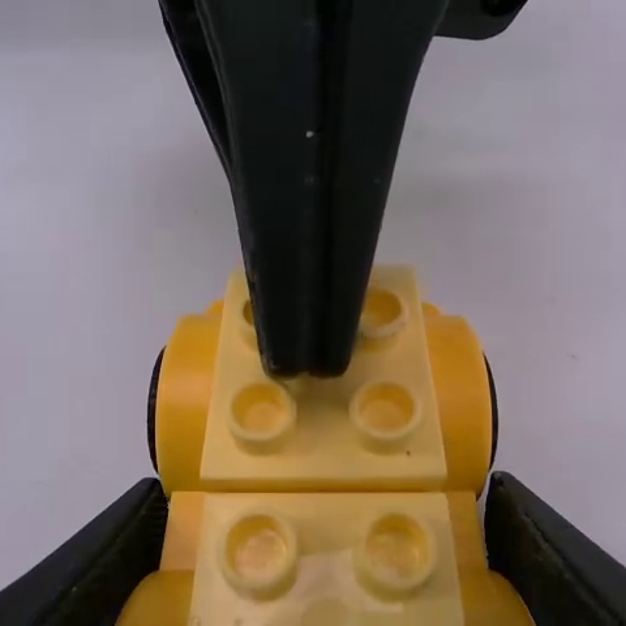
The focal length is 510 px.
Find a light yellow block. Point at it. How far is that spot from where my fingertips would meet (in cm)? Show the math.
Where the fingertips would meet: pixel (324, 506), depth ≈ 9.5 cm
Light yellow block: pixel (321, 592), depth ≈ 5.6 cm
Forward = object depth − fingertip depth = 5.6 − 9.5 = -3.9 cm
Right of the fingertips ≈ -0.1 cm
Down from the fingertips ≈ -0.4 cm
Straight-line distance = √(forward² + right² + down²) = √((-3.9)² + (-0.1)² + (-0.4)²) = 3.9 cm
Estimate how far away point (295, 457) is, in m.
0.064
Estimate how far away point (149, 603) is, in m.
0.063
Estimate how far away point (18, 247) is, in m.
0.148
